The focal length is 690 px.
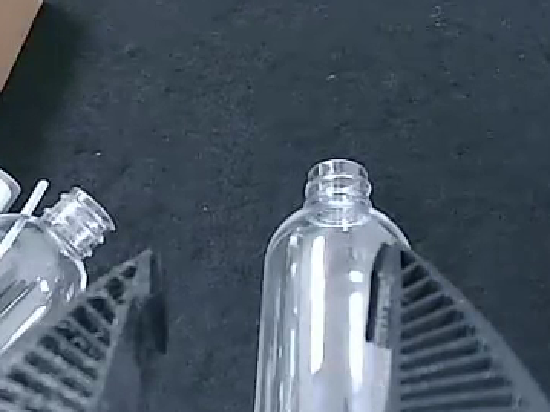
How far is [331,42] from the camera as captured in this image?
27.0 cm

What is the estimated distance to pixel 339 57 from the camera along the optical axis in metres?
0.265

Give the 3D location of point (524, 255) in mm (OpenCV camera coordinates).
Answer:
(75, 15, 218)

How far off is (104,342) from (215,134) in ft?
0.497

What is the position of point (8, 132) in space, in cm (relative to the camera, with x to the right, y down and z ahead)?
(-10.2, -2.8, 25.9)

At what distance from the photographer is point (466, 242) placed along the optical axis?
221mm

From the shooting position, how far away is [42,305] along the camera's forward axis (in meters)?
0.199

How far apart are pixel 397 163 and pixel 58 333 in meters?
0.154

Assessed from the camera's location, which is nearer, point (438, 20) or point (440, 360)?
point (440, 360)

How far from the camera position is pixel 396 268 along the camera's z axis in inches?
4.84

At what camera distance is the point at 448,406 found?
9.4 cm

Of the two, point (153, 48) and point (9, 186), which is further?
point (153, 48)

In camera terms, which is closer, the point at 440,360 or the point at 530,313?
the point at 440,360

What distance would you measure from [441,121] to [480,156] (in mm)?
19

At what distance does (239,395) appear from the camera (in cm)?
20.1

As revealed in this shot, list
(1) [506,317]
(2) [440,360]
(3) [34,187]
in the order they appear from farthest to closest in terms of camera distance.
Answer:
(3) [34,187], (1) [506,317], (2) [440,360]

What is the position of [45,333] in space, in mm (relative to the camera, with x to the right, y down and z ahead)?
(-36, 20, 108)

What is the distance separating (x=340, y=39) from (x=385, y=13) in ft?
0.071

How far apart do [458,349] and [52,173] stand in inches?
7.14

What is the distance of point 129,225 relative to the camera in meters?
0.233

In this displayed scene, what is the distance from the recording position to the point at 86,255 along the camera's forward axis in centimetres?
21.0

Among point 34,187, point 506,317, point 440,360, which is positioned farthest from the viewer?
point 34,187

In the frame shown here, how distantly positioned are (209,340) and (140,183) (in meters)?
0.065
